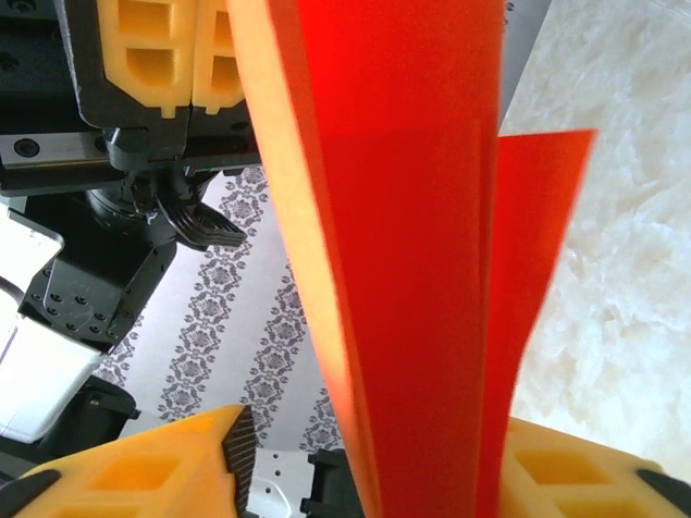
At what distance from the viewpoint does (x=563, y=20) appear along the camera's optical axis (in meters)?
0.57

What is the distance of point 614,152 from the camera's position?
385 millimetres

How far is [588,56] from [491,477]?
556 mm

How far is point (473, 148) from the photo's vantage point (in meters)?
0.04

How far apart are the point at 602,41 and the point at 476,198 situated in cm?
54.4

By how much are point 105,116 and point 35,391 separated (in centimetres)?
29.4

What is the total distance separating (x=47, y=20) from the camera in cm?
12.3

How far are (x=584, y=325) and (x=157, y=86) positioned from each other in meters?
0.36

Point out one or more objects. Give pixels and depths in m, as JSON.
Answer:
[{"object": "folded paper", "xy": [411, 270], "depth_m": 0.048}]

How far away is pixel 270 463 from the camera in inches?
16.95

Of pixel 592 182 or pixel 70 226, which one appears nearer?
pixel 70 226

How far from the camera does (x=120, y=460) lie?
0.07 metres

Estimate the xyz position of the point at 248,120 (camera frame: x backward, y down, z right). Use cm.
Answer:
(-12.7, -4.1, -2.9)

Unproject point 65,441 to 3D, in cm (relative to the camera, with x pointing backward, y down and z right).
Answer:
(-38.0, 16.4, -25.2)

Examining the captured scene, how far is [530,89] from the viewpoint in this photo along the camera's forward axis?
0.60 m

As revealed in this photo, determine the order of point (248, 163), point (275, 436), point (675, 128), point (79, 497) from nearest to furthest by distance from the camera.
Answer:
point (79, 497), point (248, 163), point (675, 128), point (275, 436)

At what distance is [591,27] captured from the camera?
0.49 metres

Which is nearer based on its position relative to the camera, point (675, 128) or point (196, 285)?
point (675, 128)
